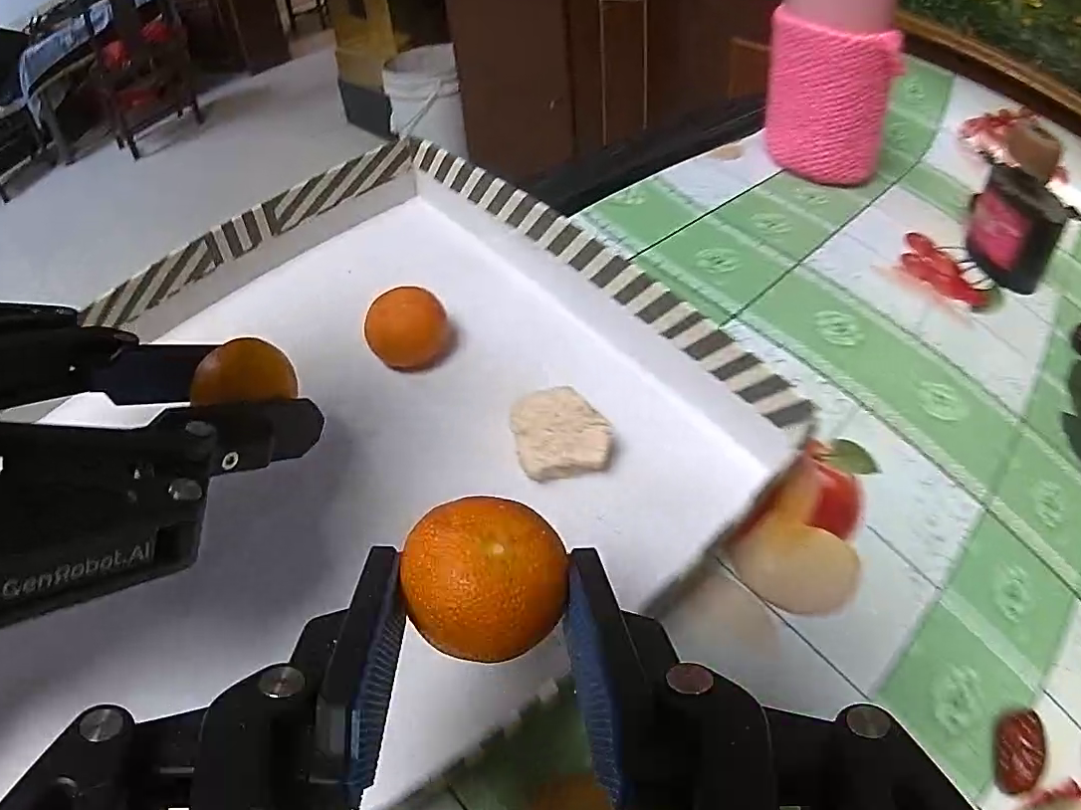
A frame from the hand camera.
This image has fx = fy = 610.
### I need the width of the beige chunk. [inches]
1.2 inches.

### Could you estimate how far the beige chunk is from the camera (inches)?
7.5 inches.

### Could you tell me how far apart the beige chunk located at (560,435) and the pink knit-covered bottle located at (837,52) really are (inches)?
10.5 inches.

